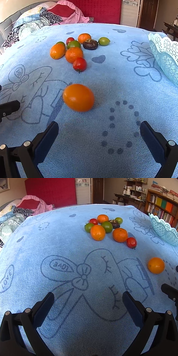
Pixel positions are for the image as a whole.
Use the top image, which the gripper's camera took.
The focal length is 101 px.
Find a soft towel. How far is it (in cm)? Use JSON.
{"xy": [132, 88], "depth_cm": 16.2}
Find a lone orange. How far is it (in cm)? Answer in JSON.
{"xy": [78, 97], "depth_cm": 11.9}
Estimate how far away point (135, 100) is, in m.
0.147
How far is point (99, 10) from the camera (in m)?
2.164
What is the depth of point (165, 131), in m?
0.107
